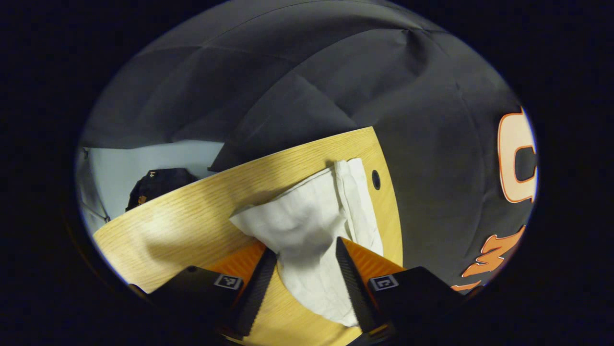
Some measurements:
What's the camera depth reading for pixel column 330, row 86 (mm)? Format: JSON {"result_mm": 329}
How much further from the camera does pixel column 190, row 126 appear to be than pixel column 360, row 95 (mm)? Format: JSON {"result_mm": 55}
Please estimate how far pixel column 294, row 63 lies from pixel column 328, row 65. (in mm) Format: JSON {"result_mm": 81}
